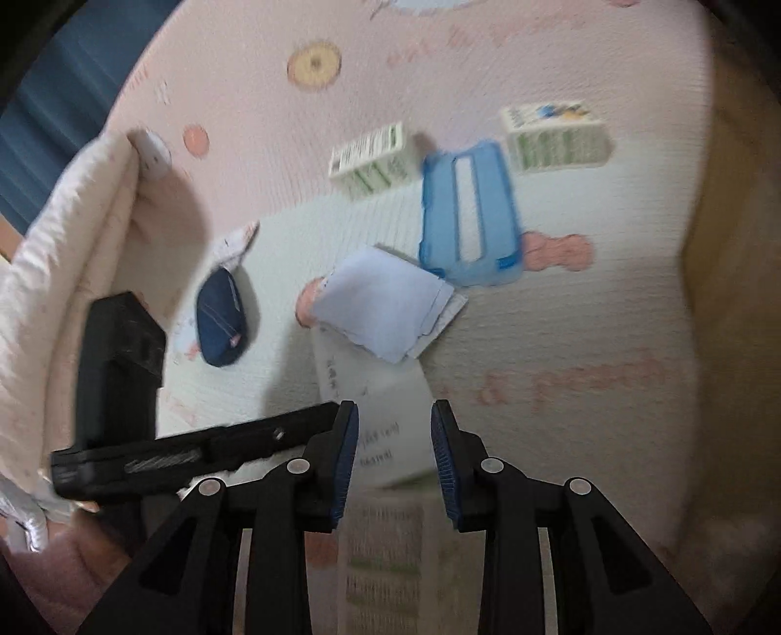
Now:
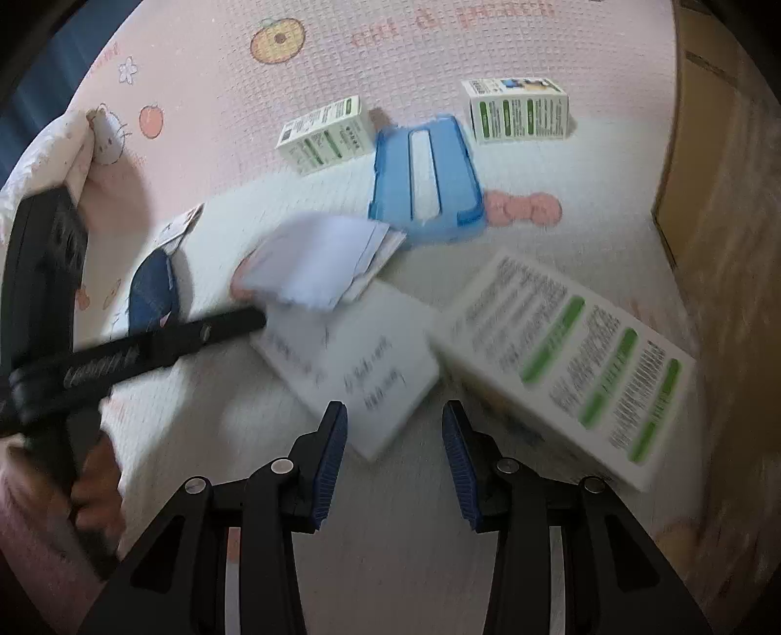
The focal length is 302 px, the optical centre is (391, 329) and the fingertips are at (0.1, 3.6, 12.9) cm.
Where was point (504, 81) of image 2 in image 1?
[541, 109]
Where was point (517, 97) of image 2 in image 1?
[553, 130]
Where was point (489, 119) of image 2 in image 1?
[528, 152]
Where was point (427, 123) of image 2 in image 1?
[470, 148]
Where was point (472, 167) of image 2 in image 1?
[513, 205]
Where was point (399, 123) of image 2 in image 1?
[443, 147]
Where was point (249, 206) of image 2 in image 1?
[306, 230]
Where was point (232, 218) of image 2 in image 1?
[290, 241]
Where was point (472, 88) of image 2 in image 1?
[510, 120]
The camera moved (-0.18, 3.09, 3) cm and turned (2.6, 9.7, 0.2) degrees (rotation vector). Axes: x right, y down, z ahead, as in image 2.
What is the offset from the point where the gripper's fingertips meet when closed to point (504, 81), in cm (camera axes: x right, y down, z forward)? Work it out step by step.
Same point in image 1: (541, 109)
Lens distortion: too large to triangulate
Depth by eye ≈ 17.0 cm
Right of the camera ≈ 9.3 cm
Down from the camera ≈ -20.2 cm
From the fingertips = (right, down, depth) - fingertips = (9.3, -20.2, 17.0) - (0.1, 3.6, 12.9) = (9.2, -23.8, 4.1) cm
Would closing now pinch that exact spot? no
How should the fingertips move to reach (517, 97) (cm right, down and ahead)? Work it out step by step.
Same point in image 1: (553, 130)
Lens distortion: too large to triangulate
Depth by eye ≈ 16.4 cm
Right of the camera ≈ 9.6 cm
Down from the camera ≈ -17.7 cm
From the fingertips = (right, down, depth) - fingertips = (9.6, -17.7, 16.4) - (0.1, 3.6, 12.9) = (9.5, -21.3, 3.5) cm
Would closing now pinch that exact spot? no
